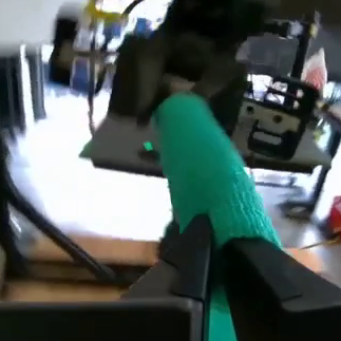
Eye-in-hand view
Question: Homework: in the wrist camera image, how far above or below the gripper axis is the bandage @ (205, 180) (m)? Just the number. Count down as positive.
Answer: -0.014

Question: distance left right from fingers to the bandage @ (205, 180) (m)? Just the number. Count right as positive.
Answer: -0.004

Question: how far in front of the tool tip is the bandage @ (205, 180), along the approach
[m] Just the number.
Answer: 0.006

